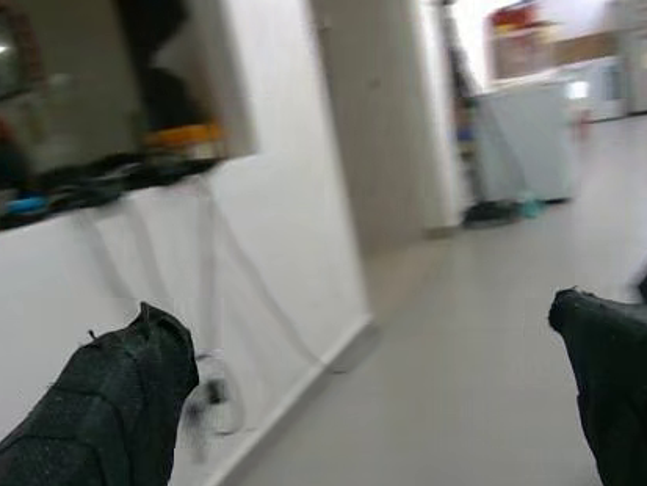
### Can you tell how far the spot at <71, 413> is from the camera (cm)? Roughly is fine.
7

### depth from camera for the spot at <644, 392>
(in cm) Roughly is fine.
8

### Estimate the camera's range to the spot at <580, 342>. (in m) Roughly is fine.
0.10

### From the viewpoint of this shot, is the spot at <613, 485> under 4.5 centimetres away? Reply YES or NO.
NO.

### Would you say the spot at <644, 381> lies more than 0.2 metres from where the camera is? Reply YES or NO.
NO.

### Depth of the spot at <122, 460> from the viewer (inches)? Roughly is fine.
3

